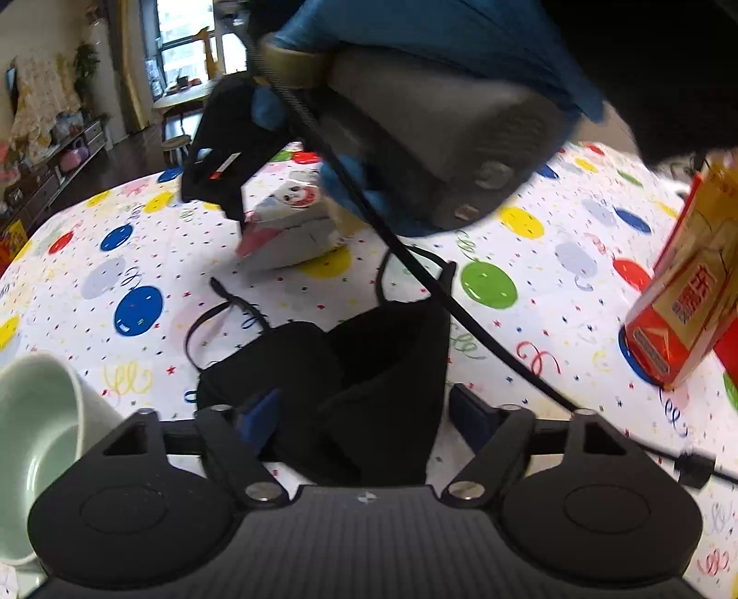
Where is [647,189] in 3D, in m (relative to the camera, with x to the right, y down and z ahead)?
(0.429, -0.179, 0.372)

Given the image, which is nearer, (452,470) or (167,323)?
(452,470)

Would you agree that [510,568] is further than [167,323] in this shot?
No

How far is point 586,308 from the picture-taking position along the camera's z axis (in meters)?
0.204

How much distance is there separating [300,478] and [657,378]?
21.2 centimetres

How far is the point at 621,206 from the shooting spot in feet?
1.042

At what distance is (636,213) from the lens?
312 mm

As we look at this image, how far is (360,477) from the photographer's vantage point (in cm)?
12.2

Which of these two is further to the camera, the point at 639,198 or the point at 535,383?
the point at 639,198

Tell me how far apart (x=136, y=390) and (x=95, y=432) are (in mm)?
96

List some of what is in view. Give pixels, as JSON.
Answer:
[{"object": "daylit window", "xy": [185, 33]}]

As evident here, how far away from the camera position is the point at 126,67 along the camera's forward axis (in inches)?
101.75

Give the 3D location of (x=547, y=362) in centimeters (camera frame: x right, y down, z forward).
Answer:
(10.3, 3.2, 17.5)

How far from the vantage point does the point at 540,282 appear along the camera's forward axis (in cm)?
22.1

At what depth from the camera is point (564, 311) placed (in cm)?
20.2

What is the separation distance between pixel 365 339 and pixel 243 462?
0.393ft

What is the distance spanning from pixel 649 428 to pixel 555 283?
122 mm

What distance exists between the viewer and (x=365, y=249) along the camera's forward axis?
0.243 metres
